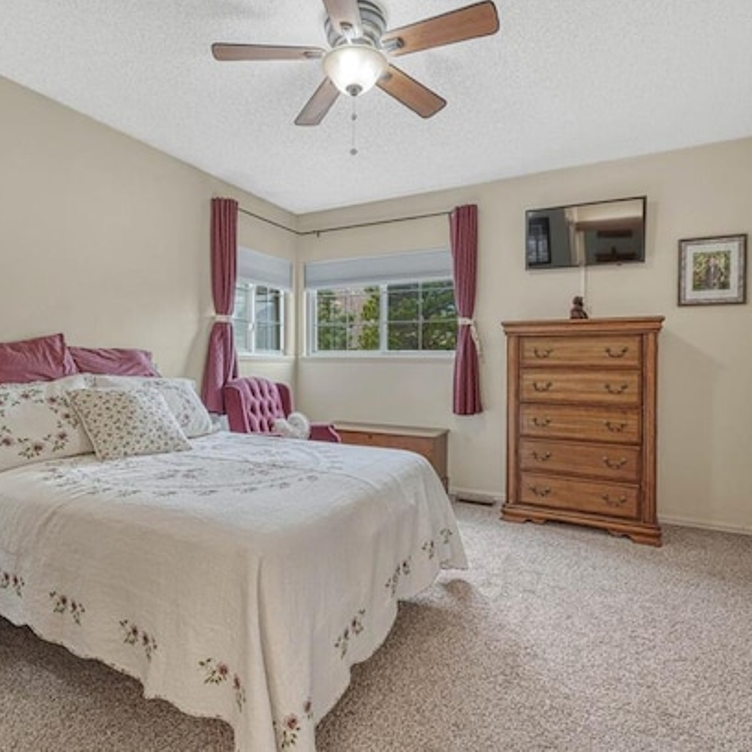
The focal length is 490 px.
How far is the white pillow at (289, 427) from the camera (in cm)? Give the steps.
Edges: (272, 426), (310, 426)
Real span ≈ 26.0 cm
Span in the image = 310 − 272 = 38 px
Depth = focal length × real span ÷ span in the image = 490 × 26.0 ÷ 38 = 335.3 cm
